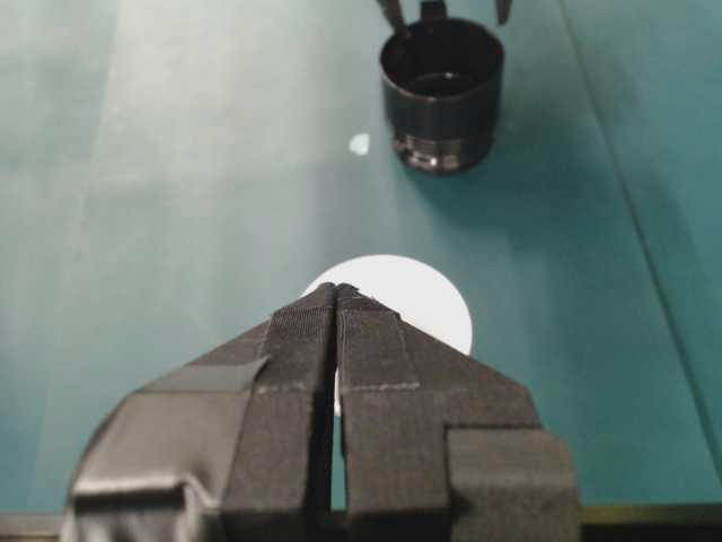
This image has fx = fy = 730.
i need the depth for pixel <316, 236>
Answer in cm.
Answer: 44 centimeters.
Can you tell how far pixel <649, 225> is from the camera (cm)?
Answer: 42 centimeters.
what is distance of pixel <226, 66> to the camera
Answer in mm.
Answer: 529 millimeters.
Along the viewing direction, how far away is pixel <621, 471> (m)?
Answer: 0.35 meters.
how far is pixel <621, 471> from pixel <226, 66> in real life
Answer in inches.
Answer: 15 inches.
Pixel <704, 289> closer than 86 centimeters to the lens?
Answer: Yes.
